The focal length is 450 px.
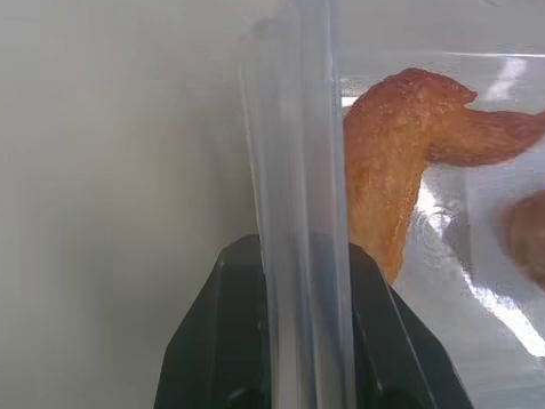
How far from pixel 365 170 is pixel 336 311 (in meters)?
0.054

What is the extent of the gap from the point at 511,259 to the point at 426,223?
0.030 m

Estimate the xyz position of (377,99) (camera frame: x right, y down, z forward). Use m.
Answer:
(0.029, -0.029, 0.124)

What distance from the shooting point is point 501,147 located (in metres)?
0.142

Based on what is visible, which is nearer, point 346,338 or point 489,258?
point 346,338

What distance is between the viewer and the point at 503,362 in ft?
0.452

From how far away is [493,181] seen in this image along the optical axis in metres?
0.148

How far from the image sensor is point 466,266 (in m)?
0.142

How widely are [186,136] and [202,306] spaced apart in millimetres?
86

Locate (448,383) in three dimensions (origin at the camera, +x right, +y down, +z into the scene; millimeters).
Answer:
(24, 24, 61)

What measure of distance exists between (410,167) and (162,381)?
8.8 centimetres

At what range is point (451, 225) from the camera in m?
0.143

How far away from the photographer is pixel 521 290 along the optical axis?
0.142 m

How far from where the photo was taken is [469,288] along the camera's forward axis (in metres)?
0.140

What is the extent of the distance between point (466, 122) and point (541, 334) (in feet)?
0.230

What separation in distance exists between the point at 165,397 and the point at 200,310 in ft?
0.046

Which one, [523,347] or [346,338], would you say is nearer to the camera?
[346,338]

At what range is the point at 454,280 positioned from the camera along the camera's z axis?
14.0 centimetres

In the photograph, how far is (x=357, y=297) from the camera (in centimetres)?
7.0

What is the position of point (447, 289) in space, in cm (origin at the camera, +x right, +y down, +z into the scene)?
(5.4, 2.6, 13.9)

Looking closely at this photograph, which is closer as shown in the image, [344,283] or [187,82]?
[344,283]
